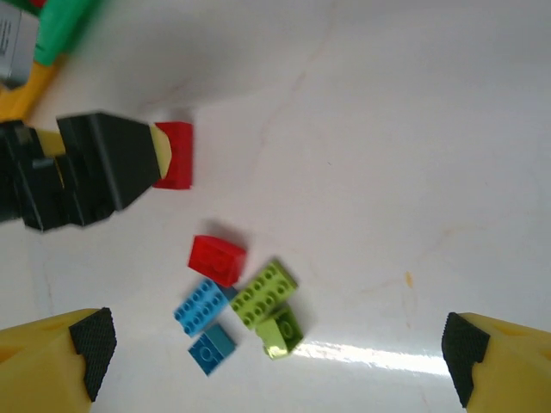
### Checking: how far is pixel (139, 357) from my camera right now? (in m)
0.389 m

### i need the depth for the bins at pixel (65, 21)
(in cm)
35.6 cm

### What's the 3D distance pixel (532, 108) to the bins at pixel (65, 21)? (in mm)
433 mm

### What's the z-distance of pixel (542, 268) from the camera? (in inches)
8.5 in

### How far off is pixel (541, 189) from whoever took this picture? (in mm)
213 mm

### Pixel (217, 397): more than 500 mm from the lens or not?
no

